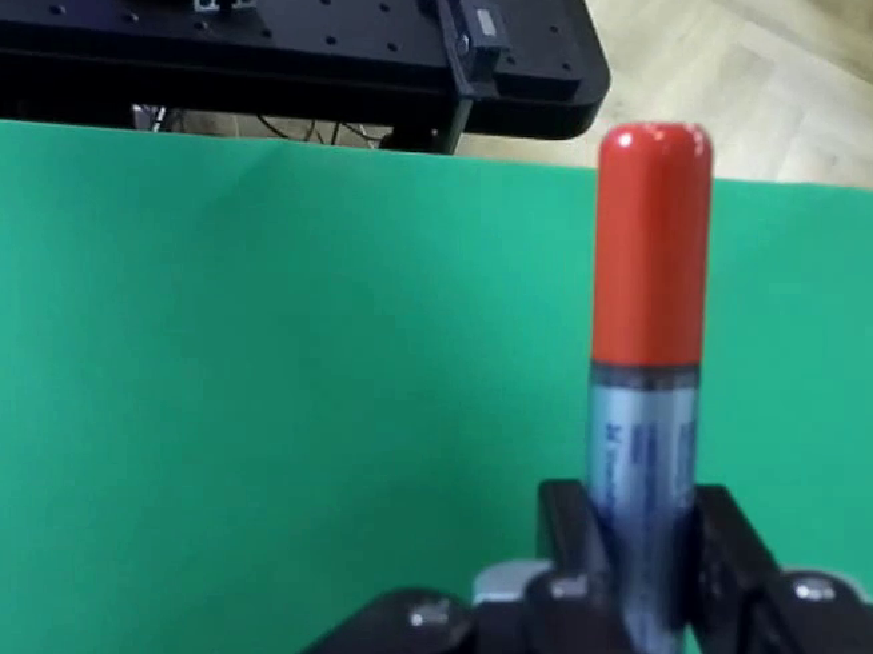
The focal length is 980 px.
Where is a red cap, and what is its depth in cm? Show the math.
Position in the image: (657, 154)
Edge pixels: (645, 366), (658, 123)
Size in the image = sqrt((658 - 645)^2 + (366 - 123)^2) = 243 px
Physical size: about 3.7 cm
Depth = focal length * physical size / size in the image = 980 * 3.7 / 243 = 14.9 cm
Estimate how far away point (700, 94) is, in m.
2.180
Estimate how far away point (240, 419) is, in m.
0.340
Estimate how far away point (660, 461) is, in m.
0.158
